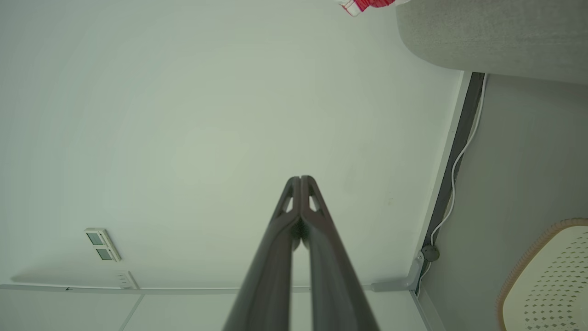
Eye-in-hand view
Please report the distance between the lens and point column 215, row 131. Measure in millimetres.
586

What distance is point column 188, row 117 from the camera at in millimetres?
569

Which is farther from the spot the photo was taken from, point column 55, row 293 or point column 497, row 119?
point column 55, row 293

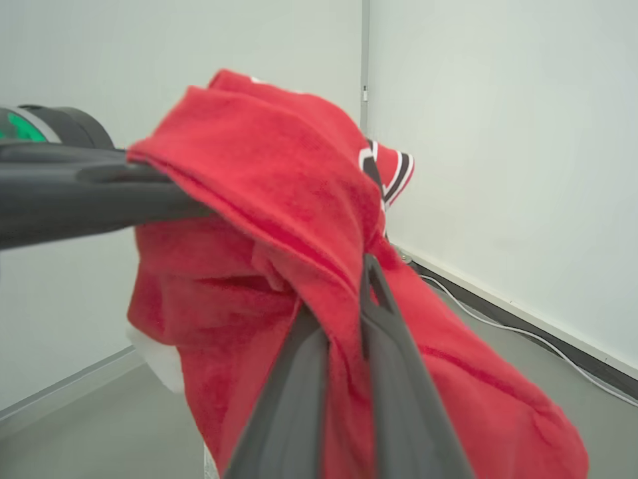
Please report the distance between the lens and point column 141, row 406. Measure in millimetres.
620

What distance is point column 20, row 294 from the camera at in millimetres?
522

Which is farther from the spot the photo was taken from, point column 635, row 112 or point column 381, row 81?
point column 381, row 81

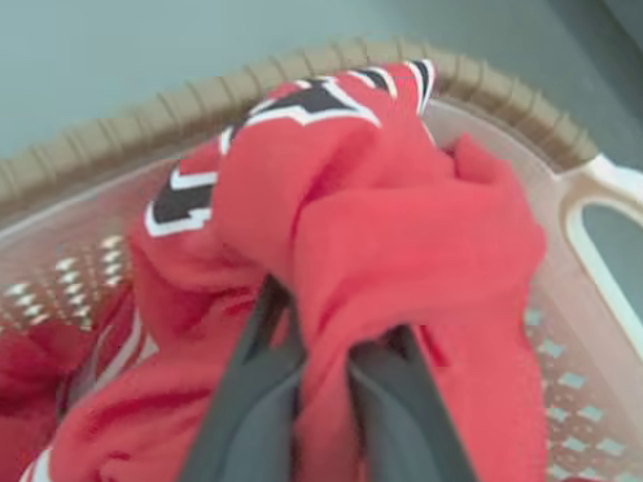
Please report the distance between the lens and point column 559, row 298. Measure in millimetres.
175

What distance is point column 606, row 297 from the camera at in millimetres?
165

Which is farther from the spot the photo was taken from, point column 75, row 20 or point column 134, row 145?
point column 75, row 20

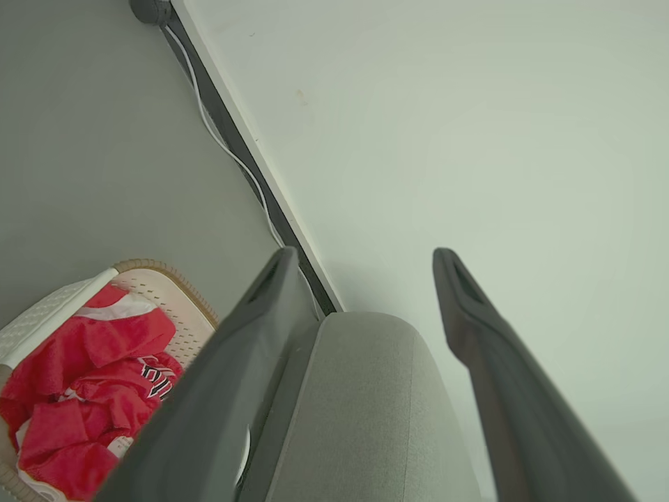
Please report the distance between the lens and point column 104, row 117. Measure in millimetres.
433

What distance is point column 321, row 466 from the camera at in millimetres?
497

Which is farther from the spot the photo was taken from, point column 22, row 378 or point column 173, row 231?
point column 173, row 231

